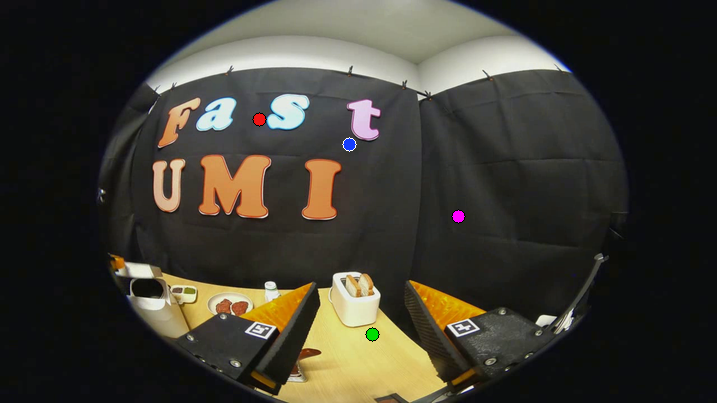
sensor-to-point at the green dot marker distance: 42.8 cm
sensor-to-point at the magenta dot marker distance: 72.8 cm
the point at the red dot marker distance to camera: 60.8 cm
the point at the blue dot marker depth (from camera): 76.7 cm
